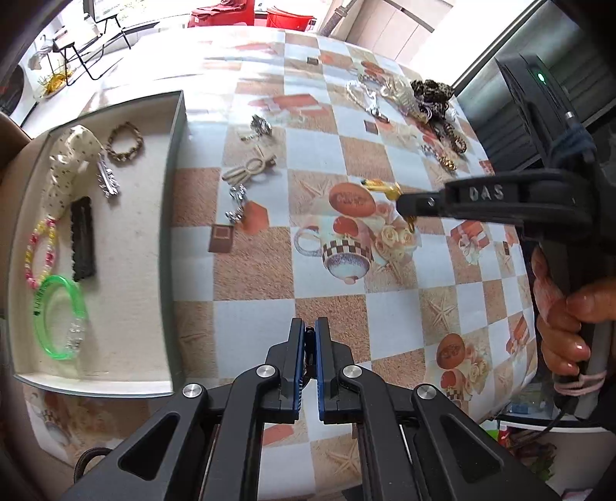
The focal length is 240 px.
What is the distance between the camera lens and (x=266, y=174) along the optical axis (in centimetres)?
21.7

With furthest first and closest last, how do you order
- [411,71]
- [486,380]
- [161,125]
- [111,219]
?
1. [411,71]
2. [486,380]
3. [161,125]
4. [111,219]

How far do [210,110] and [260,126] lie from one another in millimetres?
69

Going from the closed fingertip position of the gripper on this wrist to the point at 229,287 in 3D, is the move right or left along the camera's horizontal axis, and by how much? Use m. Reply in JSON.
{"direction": "left", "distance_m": 0.065}

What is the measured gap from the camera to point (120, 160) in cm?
17.1

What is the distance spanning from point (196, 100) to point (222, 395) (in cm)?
31.4

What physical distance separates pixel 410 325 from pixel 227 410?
0.680 ft

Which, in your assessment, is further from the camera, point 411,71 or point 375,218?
point 411,71

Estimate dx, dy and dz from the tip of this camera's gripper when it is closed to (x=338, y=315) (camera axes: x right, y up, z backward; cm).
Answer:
(2.4, -1.0, -7.0)

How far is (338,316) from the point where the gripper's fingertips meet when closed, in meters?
0.07

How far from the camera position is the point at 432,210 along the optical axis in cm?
15.2

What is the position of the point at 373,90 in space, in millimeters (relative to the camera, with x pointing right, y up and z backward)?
(108, 295, -318)

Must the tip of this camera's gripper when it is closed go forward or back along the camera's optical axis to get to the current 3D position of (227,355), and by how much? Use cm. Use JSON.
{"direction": "forward", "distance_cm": 3.6}

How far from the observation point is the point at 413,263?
238 millimetres

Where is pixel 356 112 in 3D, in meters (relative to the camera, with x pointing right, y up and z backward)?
(0.065, 0.215, -0.284)

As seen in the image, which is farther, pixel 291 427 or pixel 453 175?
pixel 453 175

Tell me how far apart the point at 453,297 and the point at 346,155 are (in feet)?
0.69

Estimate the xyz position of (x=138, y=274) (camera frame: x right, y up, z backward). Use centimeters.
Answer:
(-14.2, -0.9, -15.8)

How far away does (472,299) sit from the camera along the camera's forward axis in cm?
25.5

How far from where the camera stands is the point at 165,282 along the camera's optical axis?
5.89 inches

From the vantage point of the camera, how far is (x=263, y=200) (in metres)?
0.21

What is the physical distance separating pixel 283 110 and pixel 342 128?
0.08 metres

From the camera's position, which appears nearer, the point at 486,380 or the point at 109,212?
the point at 109,212

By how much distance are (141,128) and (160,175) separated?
84mm

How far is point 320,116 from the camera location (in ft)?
0.86

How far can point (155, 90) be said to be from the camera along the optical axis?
20.8 cm

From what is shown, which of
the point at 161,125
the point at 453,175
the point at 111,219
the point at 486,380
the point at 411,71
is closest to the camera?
the point at 111,219
